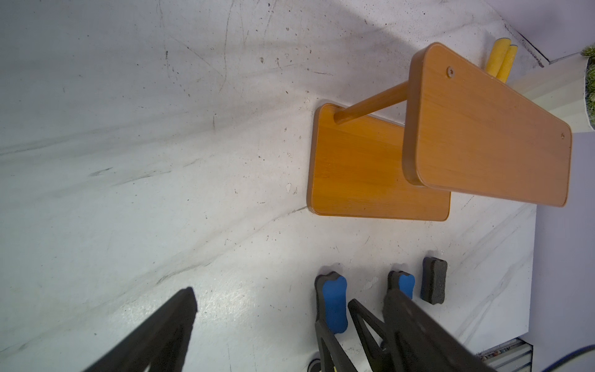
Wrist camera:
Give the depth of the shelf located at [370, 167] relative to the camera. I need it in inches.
11.9 in.
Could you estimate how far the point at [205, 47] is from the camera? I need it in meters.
0.217 m.
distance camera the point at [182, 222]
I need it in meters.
0.211 m.
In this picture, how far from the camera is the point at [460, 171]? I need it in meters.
0.161 m.
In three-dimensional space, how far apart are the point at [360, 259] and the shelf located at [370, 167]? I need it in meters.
0.127 m.
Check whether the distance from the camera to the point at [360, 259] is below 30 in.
Yes.
